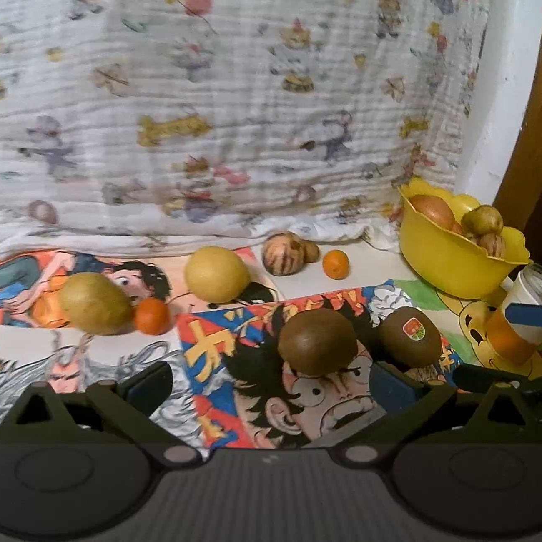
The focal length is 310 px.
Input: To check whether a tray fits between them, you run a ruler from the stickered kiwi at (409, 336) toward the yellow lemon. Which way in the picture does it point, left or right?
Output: left
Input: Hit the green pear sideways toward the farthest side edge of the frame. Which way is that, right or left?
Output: right
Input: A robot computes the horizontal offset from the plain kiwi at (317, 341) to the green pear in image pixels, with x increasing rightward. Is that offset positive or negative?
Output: negative
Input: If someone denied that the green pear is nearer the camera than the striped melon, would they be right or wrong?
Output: wrong
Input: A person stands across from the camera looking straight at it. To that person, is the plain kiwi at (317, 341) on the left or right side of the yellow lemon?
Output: left
